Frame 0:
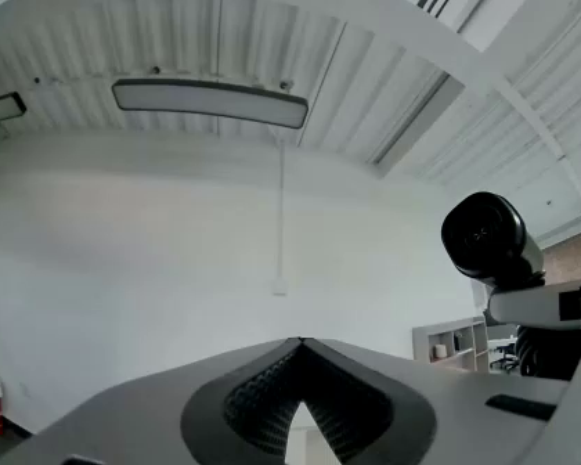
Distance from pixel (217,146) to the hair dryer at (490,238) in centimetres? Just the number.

188

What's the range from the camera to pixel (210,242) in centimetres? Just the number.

132

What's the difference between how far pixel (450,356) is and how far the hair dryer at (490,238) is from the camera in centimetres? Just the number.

113

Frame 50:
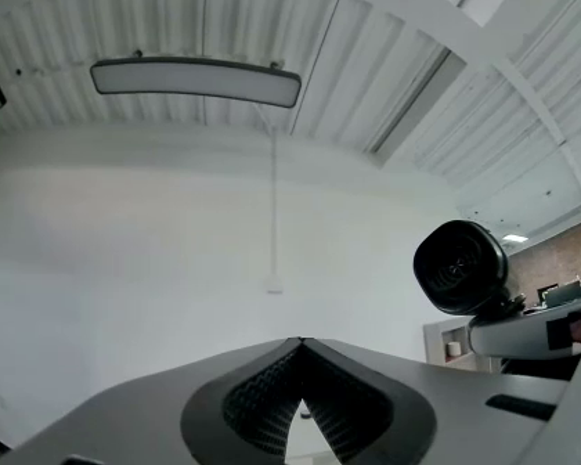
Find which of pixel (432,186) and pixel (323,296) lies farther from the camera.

pixel (432,186)

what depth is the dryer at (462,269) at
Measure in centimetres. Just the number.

12

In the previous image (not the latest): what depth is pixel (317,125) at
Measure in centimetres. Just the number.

162

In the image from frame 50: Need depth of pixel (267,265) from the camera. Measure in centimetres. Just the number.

117

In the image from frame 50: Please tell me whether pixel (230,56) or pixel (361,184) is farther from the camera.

pixel (361,184)

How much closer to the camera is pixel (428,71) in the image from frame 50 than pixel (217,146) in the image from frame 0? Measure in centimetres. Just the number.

56

